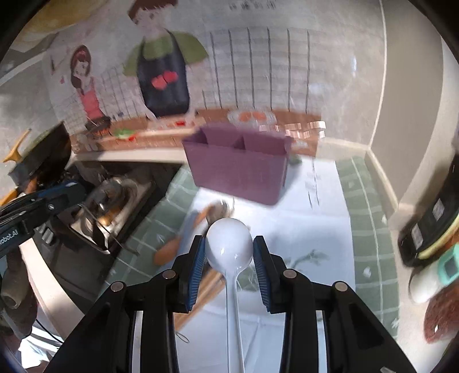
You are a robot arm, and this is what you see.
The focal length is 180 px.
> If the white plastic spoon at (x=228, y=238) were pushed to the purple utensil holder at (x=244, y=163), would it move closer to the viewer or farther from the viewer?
Farther.
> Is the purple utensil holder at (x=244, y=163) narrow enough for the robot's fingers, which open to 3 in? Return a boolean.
False
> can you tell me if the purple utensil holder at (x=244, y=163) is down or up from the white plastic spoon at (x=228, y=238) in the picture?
Up.
